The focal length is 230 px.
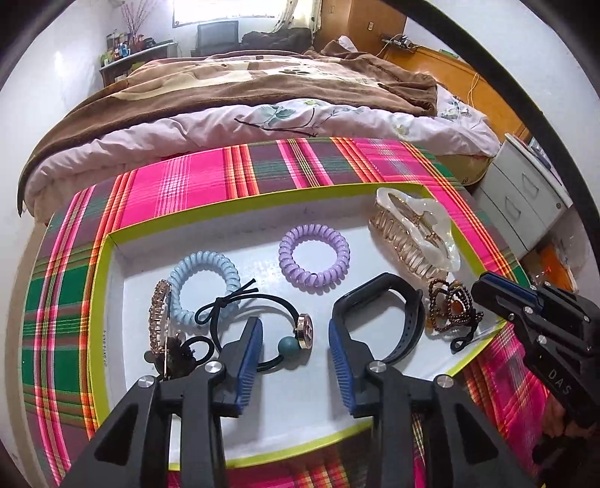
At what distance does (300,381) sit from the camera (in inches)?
4.79

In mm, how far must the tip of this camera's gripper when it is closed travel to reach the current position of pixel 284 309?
17

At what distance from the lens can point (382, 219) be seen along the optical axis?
0.17 metres

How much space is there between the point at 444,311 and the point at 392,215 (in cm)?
8.4

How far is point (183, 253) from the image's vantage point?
0.514ft

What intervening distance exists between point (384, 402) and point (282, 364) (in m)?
0.08

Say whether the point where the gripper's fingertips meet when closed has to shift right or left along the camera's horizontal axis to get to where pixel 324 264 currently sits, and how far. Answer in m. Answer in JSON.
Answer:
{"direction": "right", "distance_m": 0.020}

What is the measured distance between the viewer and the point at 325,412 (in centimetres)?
11.3

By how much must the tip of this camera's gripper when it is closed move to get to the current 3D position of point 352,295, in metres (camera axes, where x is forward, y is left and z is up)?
(0.005, -0.033, 0.015)

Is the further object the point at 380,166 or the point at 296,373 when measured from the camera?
the point at 380,166

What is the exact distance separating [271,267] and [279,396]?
3.39 inches

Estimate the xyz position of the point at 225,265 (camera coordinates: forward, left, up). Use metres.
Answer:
(0.149, 0.048, -0.002)

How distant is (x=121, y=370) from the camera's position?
0.10 metres

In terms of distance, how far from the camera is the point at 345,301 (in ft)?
0.44

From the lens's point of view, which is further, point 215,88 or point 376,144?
point 215,88

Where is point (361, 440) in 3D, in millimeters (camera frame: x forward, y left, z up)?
(105, -38, -107)

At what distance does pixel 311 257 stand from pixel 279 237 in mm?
29

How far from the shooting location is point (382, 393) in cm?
6.5

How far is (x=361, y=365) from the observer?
0.264 ft

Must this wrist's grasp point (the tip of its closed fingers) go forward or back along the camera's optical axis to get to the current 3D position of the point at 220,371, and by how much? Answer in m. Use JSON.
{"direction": "back", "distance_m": 0.055}

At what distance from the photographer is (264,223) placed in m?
0.17

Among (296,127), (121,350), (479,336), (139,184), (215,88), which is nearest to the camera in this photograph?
(121,350)

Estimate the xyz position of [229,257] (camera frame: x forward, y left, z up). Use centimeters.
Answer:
(16.1, 4.9, 0.4)

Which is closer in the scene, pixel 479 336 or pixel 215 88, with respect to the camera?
pixel 479 336

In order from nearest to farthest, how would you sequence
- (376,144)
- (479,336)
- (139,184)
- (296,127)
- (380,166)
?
(479,336), (139,184), (380,166), (376,144), (296,127)

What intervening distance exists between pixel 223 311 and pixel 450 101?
130.8 cm

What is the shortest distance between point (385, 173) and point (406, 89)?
3.253 ft
